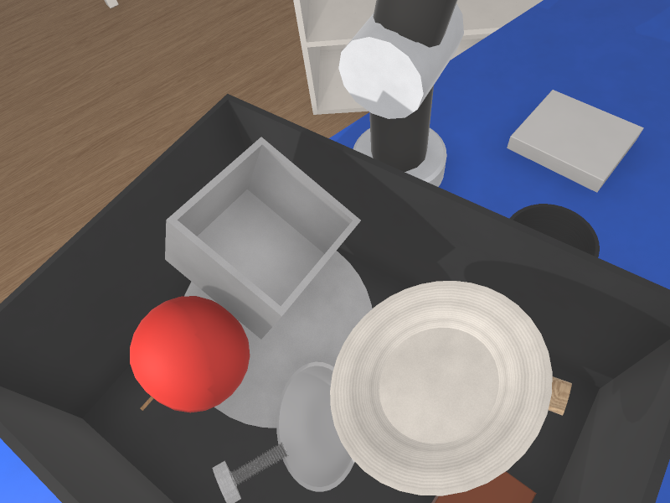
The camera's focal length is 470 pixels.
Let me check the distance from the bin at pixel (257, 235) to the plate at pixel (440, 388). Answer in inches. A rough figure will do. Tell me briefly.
Straight line: 8 inches.
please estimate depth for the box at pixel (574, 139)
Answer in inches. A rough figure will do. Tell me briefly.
About 22 inches.
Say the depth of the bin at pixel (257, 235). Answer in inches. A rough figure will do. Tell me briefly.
Depth: 16 inches.
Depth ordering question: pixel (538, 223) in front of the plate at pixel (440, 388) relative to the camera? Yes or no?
no
